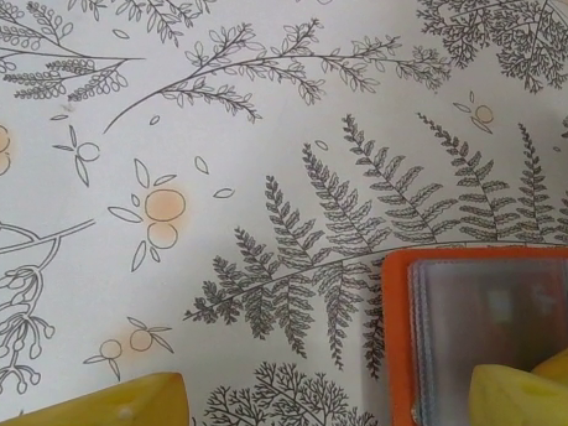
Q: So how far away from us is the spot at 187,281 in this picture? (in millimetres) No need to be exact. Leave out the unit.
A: 158
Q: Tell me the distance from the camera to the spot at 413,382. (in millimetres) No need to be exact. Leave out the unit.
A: 147
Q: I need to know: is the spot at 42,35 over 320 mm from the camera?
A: Nope
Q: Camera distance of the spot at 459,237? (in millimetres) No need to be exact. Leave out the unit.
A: 174
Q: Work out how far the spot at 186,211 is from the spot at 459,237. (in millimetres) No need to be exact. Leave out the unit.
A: 98
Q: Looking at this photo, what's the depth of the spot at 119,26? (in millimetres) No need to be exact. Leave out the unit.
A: 174
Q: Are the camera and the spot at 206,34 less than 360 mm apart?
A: Yep
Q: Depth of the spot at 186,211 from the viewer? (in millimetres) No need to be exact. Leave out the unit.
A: 163
